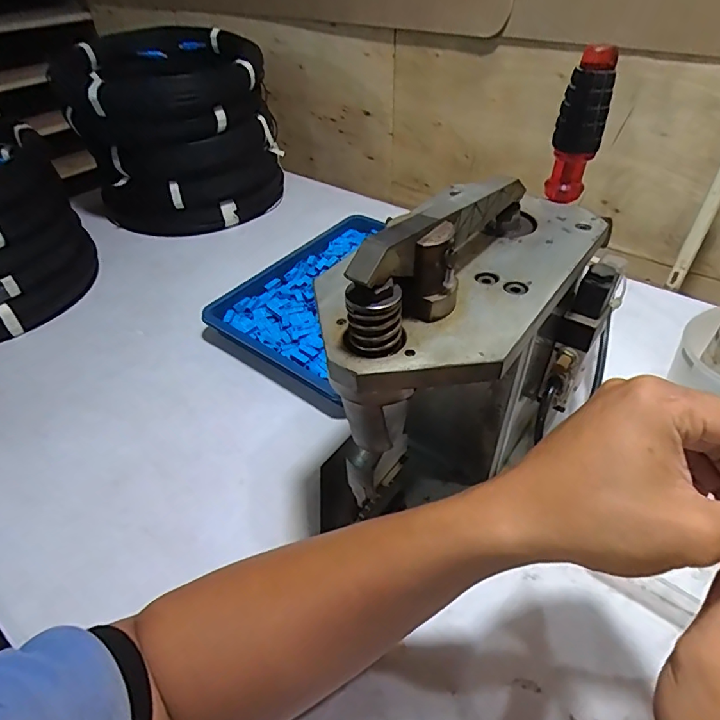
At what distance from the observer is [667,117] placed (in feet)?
2.12

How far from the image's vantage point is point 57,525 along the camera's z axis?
428 mm

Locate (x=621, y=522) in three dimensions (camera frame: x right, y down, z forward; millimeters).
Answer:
(105, 65, 195)

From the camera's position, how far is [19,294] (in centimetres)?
58.7

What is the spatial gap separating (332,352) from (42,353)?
0.50 meters

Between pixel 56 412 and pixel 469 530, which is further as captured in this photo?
pixel 56 412

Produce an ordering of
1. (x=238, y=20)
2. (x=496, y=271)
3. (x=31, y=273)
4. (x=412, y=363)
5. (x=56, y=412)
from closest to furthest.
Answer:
(x=412, y=363)
(x=496, y=271)
(x=56, y=412)
(x=31, y=273)
(x=238, y=20)

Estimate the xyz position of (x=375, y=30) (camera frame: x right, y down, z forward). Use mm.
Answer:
(26, -562, 826)

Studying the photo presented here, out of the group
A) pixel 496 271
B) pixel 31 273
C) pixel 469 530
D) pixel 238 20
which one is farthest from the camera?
pixel 238 20

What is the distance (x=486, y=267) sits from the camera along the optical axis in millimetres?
324

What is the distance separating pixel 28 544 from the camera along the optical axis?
41.6cm

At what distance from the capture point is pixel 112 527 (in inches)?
16.83

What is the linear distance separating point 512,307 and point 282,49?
2.881ft

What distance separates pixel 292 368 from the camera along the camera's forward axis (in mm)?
555

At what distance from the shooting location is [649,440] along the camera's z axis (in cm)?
20.2

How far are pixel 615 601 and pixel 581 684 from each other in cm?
7.0

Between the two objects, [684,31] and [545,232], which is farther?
[684,31]

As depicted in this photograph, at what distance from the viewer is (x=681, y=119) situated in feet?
2.12

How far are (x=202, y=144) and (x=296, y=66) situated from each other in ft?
1.23

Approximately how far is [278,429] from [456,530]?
0.31 meters

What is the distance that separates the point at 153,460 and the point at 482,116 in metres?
0.71

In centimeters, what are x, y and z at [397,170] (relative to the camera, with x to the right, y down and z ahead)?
(7.3, -37.0, 94.5)

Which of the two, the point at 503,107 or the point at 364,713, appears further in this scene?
the point at 503,107
